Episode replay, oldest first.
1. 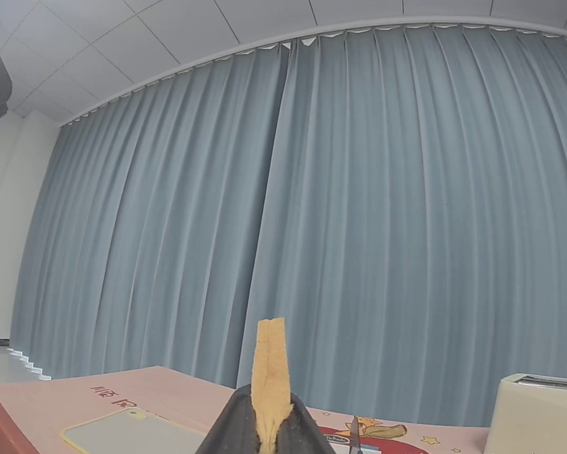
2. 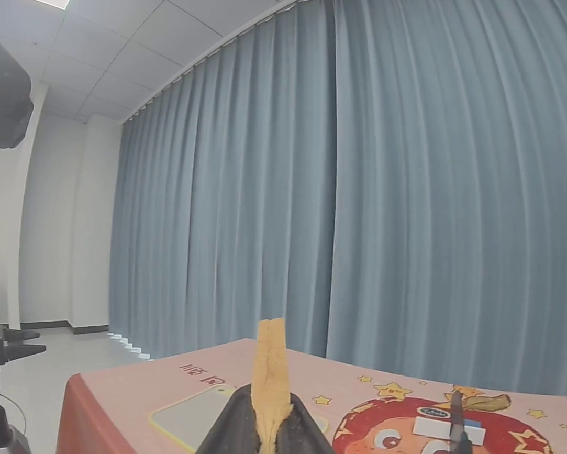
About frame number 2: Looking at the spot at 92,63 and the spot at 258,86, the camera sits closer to the spot at 258,86.
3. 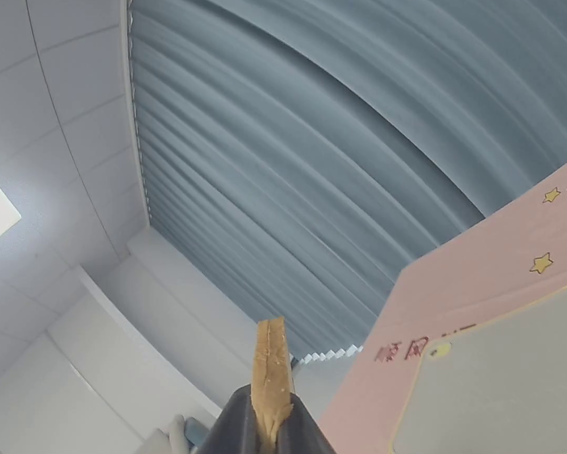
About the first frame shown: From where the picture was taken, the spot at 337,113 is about 1.46 m away.
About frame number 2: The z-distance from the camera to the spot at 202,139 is 2.05 m.
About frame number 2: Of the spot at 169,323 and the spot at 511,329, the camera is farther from the spot at 169,323.
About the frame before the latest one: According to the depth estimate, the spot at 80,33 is 1.68 m from the camera.
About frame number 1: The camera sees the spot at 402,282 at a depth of 1.09 m.
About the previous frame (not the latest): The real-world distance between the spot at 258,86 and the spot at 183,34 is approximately 0.95 m.
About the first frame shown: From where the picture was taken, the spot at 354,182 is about 1.30 m away.
